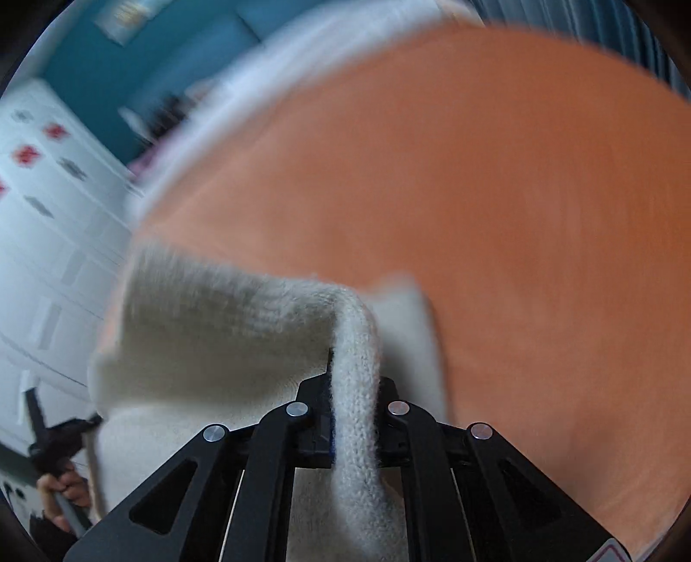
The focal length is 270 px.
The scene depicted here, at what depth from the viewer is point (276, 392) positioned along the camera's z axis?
14.9cm

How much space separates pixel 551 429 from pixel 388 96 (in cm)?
48.7

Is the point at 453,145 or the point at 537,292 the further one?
the point at 453,145

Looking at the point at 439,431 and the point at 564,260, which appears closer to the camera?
the point at 439,431

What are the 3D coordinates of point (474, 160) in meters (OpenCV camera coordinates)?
(0.113, -0.114, 0.197)

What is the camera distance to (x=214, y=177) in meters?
0.584

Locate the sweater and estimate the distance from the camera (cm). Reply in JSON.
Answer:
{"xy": [207, 337], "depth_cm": 12.6}

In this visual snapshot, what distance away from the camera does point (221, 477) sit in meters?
0.053

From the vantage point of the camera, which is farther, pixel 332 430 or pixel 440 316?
pixel 440 316

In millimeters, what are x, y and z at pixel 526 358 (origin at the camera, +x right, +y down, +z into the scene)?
(91, 35, 110)

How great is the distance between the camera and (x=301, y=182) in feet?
1.018

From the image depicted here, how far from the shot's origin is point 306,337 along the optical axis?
12.6cm

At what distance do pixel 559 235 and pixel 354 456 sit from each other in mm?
168

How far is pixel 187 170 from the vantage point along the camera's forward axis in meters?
0.717

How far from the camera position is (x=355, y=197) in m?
0.243

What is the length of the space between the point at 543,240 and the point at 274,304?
6.37 inches

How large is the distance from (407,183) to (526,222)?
0.368 feet

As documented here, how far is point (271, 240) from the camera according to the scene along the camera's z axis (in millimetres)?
269
